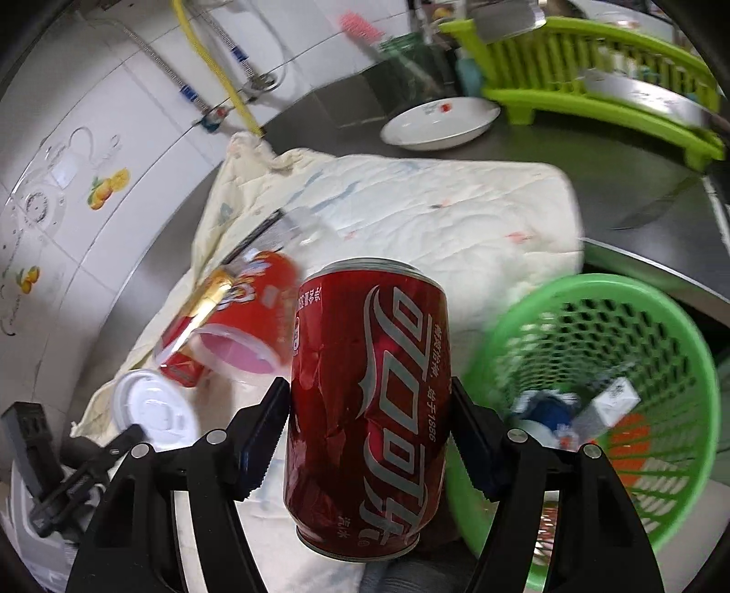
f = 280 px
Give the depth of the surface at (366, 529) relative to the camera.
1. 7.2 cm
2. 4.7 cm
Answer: 1
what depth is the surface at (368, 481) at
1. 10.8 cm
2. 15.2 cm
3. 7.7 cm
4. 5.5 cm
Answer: 3
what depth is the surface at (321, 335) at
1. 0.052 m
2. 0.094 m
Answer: 2
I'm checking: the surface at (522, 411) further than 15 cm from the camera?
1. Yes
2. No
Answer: 1
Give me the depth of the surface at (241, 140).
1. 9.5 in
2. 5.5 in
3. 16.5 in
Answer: 3
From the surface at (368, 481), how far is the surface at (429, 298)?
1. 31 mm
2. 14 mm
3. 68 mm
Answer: 3
